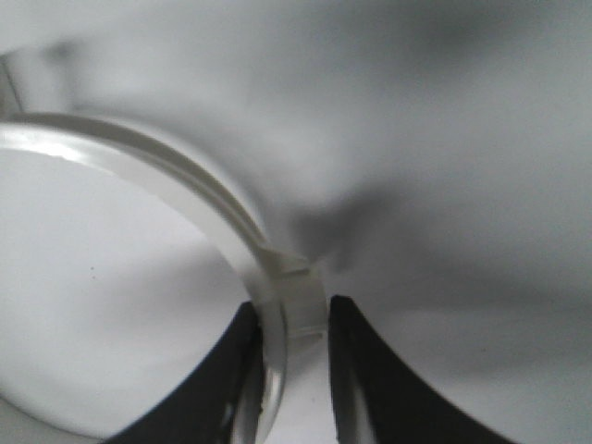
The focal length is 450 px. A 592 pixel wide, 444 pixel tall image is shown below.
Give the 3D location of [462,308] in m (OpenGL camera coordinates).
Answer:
(0.052, -0.030, -0.139)

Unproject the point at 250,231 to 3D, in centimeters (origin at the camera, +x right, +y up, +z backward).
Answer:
(-1.1, -0.5, -11.7)

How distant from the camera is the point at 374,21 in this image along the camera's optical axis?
0.121 m

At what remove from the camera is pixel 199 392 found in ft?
0.244

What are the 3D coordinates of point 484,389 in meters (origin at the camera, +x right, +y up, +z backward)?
(0.061, -0.057, -0.146)

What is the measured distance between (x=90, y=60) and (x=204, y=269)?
69mm

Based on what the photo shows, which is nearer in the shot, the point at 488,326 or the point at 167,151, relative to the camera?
the point at 167,151

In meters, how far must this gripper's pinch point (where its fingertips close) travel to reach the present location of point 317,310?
0.008

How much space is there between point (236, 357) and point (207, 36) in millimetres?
86

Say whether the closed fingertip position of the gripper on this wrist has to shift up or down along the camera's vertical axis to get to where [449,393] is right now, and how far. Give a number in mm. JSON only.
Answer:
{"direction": "down", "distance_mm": 26}

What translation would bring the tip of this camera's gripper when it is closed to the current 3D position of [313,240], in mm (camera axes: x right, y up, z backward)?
(3, 23, -21)

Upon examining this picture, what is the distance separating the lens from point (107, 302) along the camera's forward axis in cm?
14.8

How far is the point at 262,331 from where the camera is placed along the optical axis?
100mm

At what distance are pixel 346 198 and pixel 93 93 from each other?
0.079 metres

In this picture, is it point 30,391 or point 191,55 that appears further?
point 30,391

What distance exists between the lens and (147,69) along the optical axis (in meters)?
0.130

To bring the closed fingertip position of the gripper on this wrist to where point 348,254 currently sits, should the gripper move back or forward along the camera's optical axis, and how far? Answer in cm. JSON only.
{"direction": "forward", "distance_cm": 2.1}

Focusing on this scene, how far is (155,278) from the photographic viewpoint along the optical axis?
0.480ft

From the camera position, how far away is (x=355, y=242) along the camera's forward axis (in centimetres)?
13.6

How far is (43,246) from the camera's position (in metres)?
0.144

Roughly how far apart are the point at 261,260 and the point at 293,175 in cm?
3.1

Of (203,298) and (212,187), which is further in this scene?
(203,298)

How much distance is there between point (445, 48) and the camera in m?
0.121

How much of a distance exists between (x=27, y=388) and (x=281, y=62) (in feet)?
0.434

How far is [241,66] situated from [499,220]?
8.5 cm
